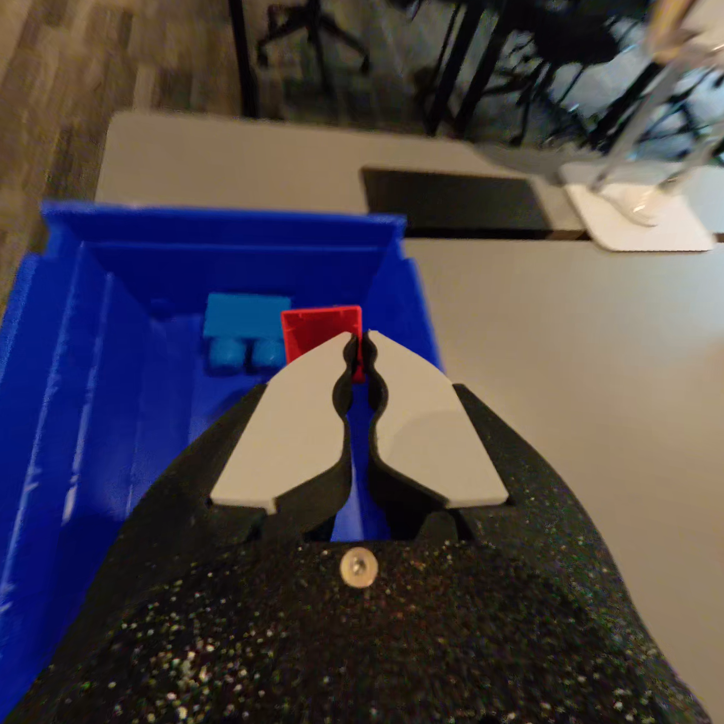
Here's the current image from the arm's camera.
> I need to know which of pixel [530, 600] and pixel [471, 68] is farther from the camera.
pixel [471, 68]
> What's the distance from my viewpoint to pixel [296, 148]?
~37.1cm
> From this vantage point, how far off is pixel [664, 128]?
~233.4cm
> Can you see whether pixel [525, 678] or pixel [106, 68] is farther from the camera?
pixel [106, 68]
